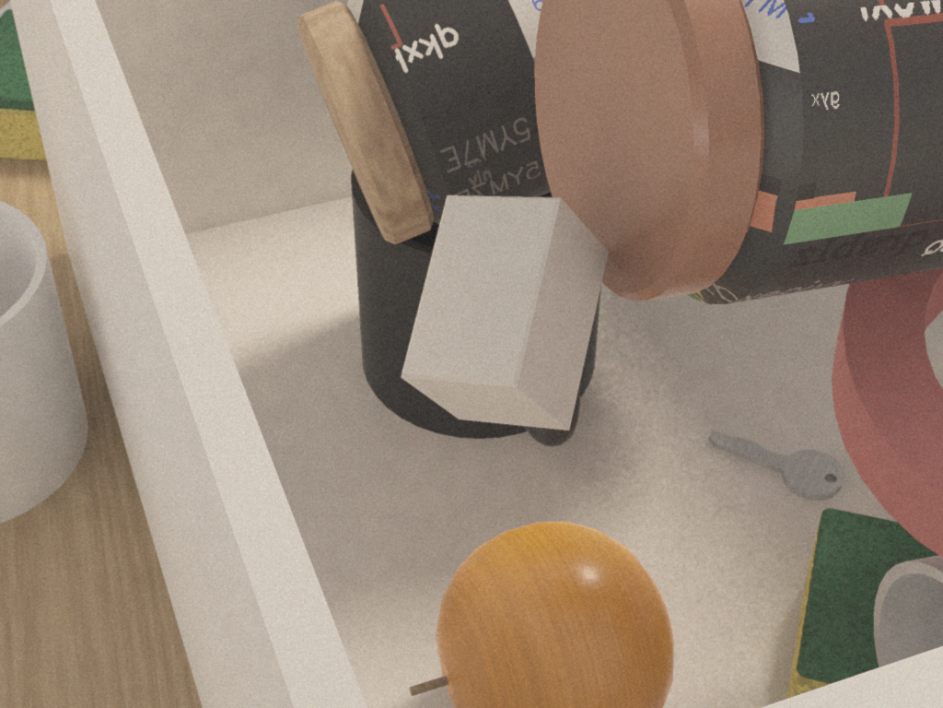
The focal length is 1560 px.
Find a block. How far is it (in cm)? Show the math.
Pixel: (506, 311)
Edge pixels: (481, 421), (530, 197)
Span in pixels = √((530 − 481)² + (421 − 197)²) = 229 px
True span ≈ 4.8 cm
Depth = focal length × true span ÷ span in pixels = 1560 × 4.8 ÷ 229 = 32.7 cm
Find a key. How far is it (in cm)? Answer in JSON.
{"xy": [794, 468], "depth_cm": 50.6}
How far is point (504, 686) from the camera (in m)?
0.390
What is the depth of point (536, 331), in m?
0.303
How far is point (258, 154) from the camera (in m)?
0.584
